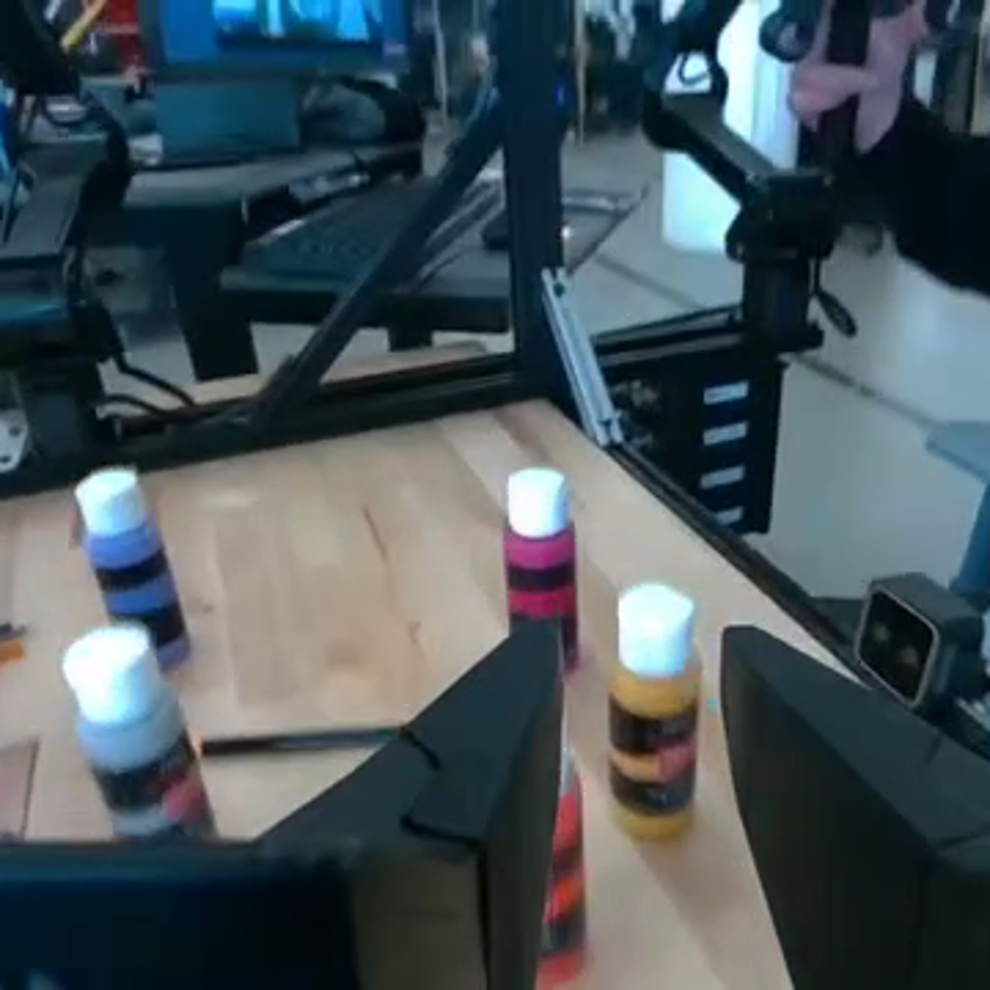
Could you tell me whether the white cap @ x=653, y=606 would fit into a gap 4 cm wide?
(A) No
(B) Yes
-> (B)
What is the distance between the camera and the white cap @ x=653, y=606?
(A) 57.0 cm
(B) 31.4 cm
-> (B)
